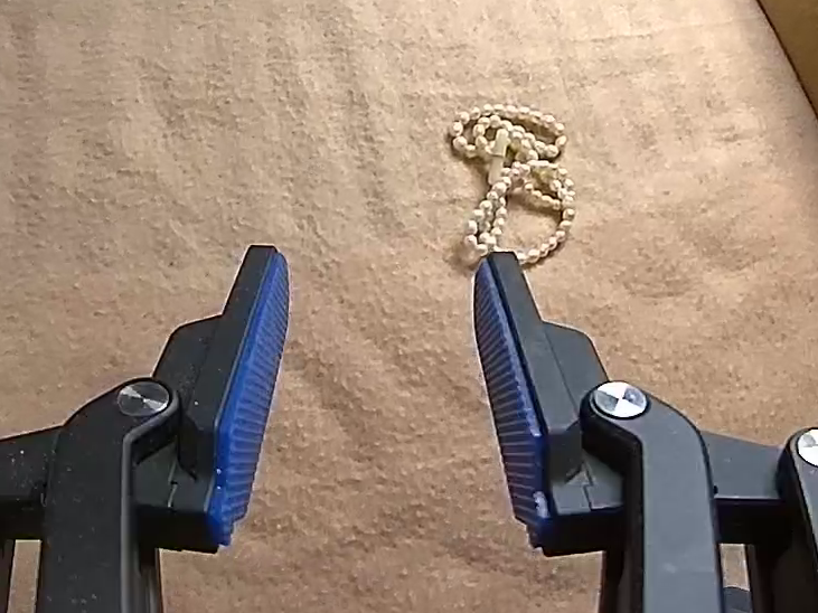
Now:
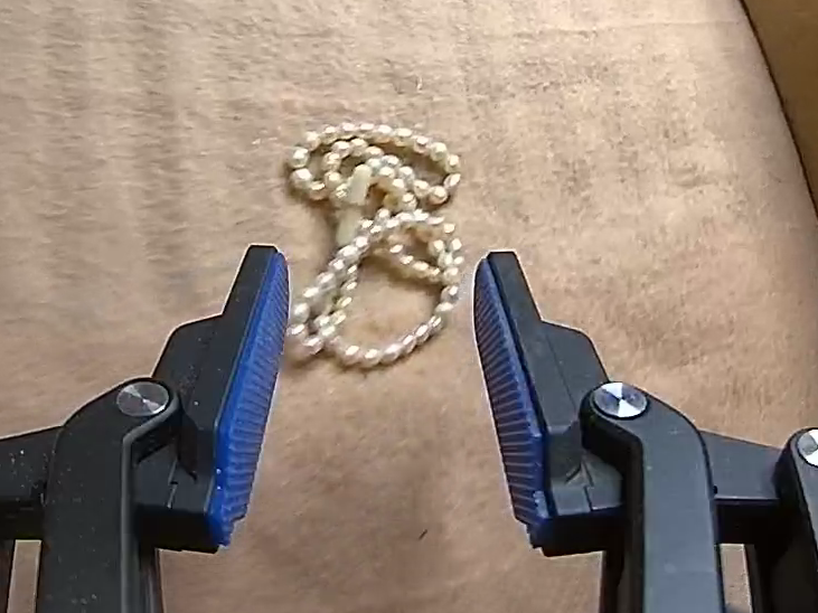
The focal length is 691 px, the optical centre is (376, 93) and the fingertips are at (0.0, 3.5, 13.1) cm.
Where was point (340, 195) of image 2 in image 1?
[488, 151]
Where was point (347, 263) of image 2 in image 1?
[499, 194]
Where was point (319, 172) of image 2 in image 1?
[471, 138]
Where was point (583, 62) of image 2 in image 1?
[642, 56]
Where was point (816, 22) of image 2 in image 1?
[812, 10]
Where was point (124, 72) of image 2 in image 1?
[328, 79]
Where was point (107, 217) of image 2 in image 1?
[330, 176]
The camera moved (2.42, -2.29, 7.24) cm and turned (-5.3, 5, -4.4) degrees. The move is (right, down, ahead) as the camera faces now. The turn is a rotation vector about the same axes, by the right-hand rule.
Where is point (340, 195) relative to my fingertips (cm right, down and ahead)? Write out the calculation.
Match in image 1: (488, 151)
Lens distortion: small
Corrected for the turn = (488, 151) rotated by (5.3, -5, 4.4) degrees = (424, 93)
Disparity in y = 93 − 195 = -102 px
Pixels from centre = 93 − 93 = 0 px
Depth = (focal length × move down − pixels from centre × move ahead) / disparity = (691 × (-2.29) − 0 × 7.24) / (-102) = (-1582.39 − 0) / (-102) = -1582.39 / (-102) = 15.5 cm
Right of the camera = (x − centre x) × depth / focal length = (340 − 376) × 15.5 / 691 = -0.8 cm
Down from the camera = (y − centre y) × depth / focal length = (195 − 93) × 15.5 / 691 = 2.3 cm
From the fingertips = (right, down, depth) − fingertips = (-0.8, 2.3, 15.5) − (0.0, 3.5, 13.1) = (-0.8, -1.2, 2.4) cm
Would the fingertips close on that exact spot? no
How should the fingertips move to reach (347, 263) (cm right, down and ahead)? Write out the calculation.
Match in image 1: (499, 194)
Lens distortion: small
Corrected for the turn = (499, 194) rotated by (5.3, -5, 4.4) degrees = (431, 135)
Disparity in y = 135 − 263 = -128 px
Pixels from centre = 135 − 93 = 42 px
Depth = (focal length × move down − pixels from centre × move ahead) / disparity = (691 × (-2.29) − 42 × 7.24) / (-128) = (-1582.39 − 304.08) / (-128) = -1886.47 / (-128) = 14.7 cm
Right of the camera = (x − centre x) × depth / focal length = (347 − 376) × 14.7 / 691 = -0.6 cm
Down from the camera = (y − centre y) × depth / focal length = (263 − 93) × 14.7 / 691 = 3.6 cm
From the fingertips = (right, down, depth) − fingertips = (-0.6, 3.6, 14.7) − (0.0, 3.5, 13.1) = (-0.6, 0.1, 1.6) cm
Would the fingertips close on that exact spot? no
